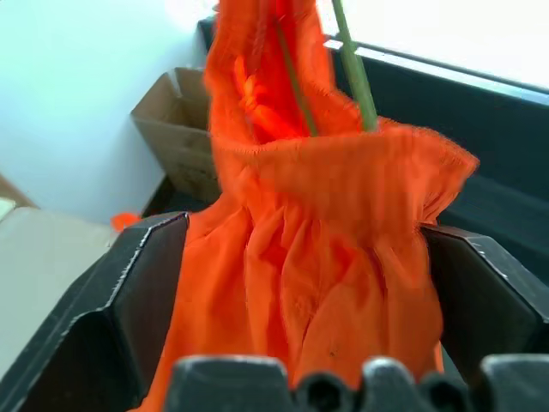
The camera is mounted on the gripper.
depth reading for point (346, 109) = 0.101 m.
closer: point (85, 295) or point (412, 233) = Point (85, 295).
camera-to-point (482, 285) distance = 0.071 m.
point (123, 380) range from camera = 0.066 m.
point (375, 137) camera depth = 0.075 m.
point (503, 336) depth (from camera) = 0.066 m.
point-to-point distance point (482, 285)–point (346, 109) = 0.059 m.
